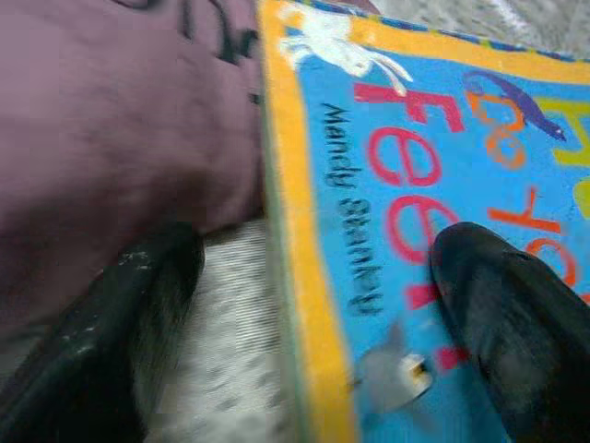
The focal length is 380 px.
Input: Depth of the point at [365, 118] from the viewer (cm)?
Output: The point at [365, 118] has a depth from the camera of 11.6 cm.
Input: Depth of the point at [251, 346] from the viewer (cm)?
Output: The point at [251, 346] has a depth from the camera of 9.4 cm.
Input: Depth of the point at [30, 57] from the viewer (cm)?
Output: The point at [30, 57] has a depth from the camera of 6.5 cm.
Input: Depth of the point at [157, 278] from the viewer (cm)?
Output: The point at [157, 278] has a depth from the camera of 7.2 cm.
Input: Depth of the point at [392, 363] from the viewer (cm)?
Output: The point at [392, 363] has a depth from the camera of 8.5 cm.
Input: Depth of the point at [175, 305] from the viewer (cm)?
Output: The point at [175, 305] has a depth from the camera of 8.4 cm.
